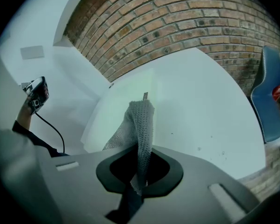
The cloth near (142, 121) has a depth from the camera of 81 millimeters.
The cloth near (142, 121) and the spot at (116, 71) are 659 millimeters apart.
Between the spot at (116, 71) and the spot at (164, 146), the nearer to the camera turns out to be the spot at (164, 146).
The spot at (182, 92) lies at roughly 186 millimeters from the camera.
